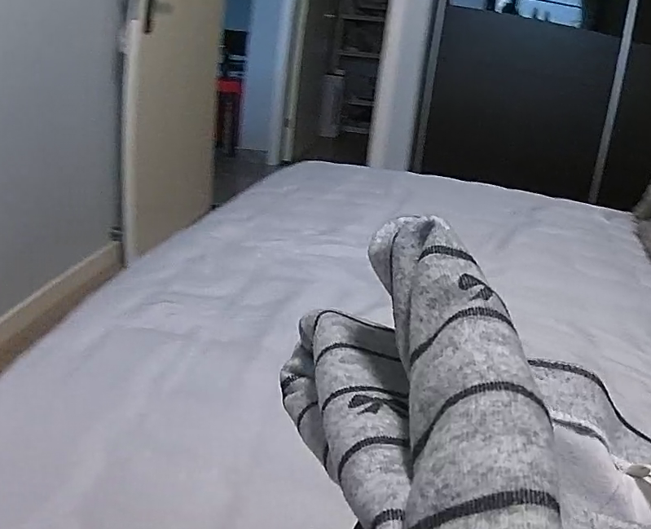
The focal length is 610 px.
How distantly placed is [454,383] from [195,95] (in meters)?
2.533

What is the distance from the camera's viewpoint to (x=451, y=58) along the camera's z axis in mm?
2452

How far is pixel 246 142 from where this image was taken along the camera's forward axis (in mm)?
3846

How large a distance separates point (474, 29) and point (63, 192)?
1.702 metres

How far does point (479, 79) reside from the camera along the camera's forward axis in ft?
8.032

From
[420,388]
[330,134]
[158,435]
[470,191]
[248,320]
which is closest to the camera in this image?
[420,388]

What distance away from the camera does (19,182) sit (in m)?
1.596

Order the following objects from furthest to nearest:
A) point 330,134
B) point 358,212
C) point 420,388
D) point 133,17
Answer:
1. point 330,134
2. point 133,17
3. point 358,212
4. point 420,388

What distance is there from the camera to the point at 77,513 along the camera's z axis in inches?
17.60

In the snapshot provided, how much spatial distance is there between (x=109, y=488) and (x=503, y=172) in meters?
2.346

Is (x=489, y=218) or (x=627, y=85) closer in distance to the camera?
(x=489, y=218)

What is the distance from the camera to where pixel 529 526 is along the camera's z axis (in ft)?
0.289

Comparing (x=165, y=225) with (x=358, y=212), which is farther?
(x=165, y=225)

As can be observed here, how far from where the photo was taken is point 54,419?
1.855 feet

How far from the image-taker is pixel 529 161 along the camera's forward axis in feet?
8.204

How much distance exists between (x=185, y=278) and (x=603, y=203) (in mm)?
2114

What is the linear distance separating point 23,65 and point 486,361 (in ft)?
5.733

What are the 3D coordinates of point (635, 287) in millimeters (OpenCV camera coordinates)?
(565, 29, 1015)

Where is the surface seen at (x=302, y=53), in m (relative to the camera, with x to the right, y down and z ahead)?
(-0.191, -1.371, 3.807)

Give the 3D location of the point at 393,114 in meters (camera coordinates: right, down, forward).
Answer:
(0.266, -0.639, 2.526)

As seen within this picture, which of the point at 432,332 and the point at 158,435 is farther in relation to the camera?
the point at 158,435

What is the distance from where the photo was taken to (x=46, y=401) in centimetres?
59.3

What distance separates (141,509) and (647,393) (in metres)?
0.589
